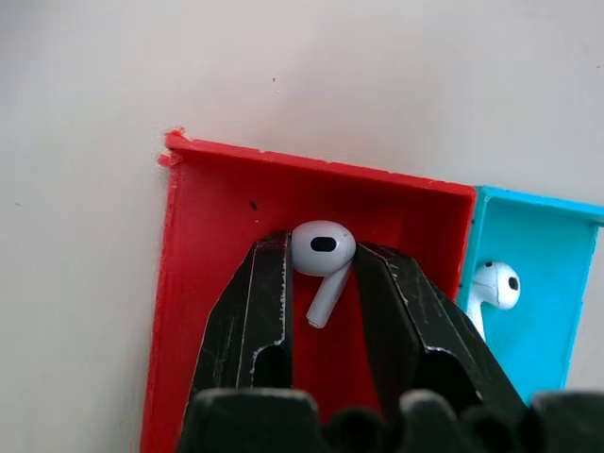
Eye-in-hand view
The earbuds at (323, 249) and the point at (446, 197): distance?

roughly 3.3 centimetres

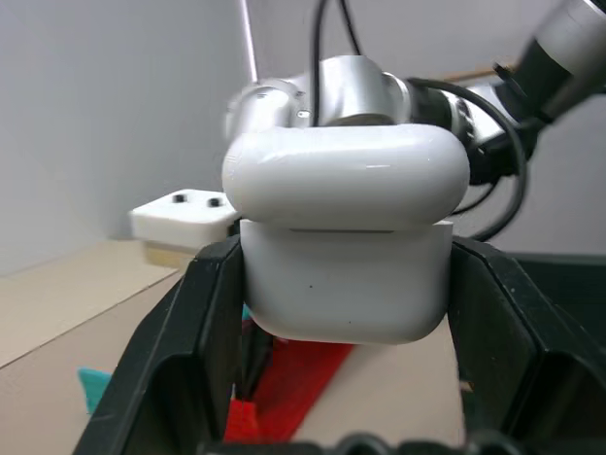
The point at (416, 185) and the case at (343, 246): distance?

roughly 2.2 centimetres

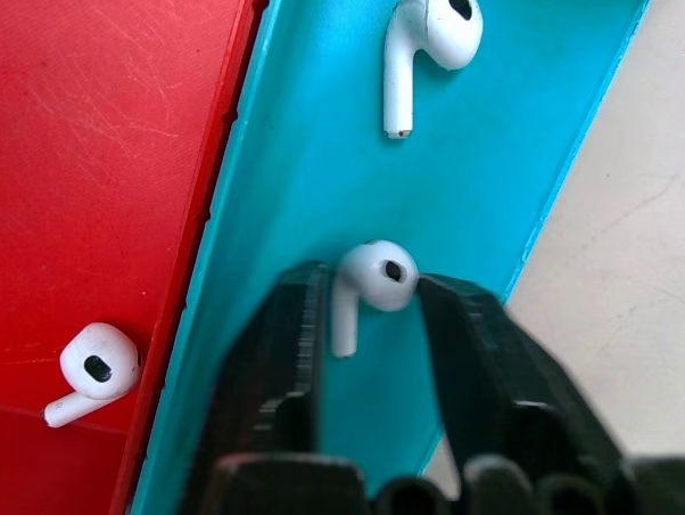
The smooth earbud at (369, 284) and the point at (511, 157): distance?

roughly 4.8 centimetres

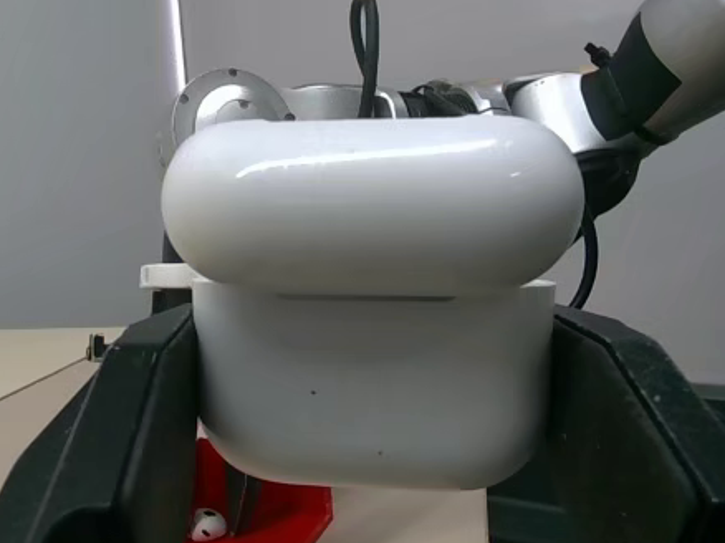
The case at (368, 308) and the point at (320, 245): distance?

roughly 1.4 centimetres

